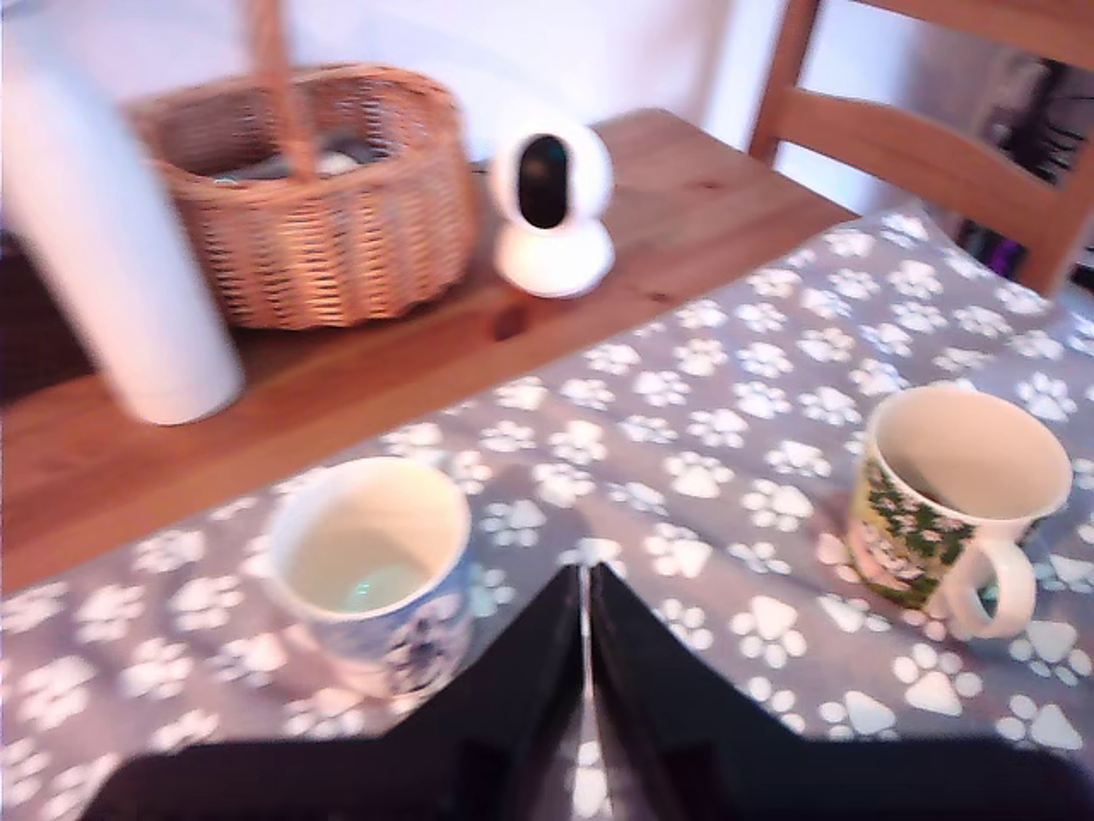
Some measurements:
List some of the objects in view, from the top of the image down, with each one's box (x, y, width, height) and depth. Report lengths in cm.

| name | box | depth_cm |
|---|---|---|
| wooden chair | [749, 0, 345, 294] | 68.0 |
| brown wicker basket | [132, 0, 345, 328] | 47.8 |
| white bottle | [2, 3, 241, 421] | 38.8 |
| white security camera | [489, 120, 125, 178] | 50.9 |
| paw print tablecloth | [0, 210, 1094, 611] | 45.2 |
| floral cream mug | [848, 385, 224, 253] | 39.9 |
| blue and white cup | [267, 457, 205, 241] | 31.5 |

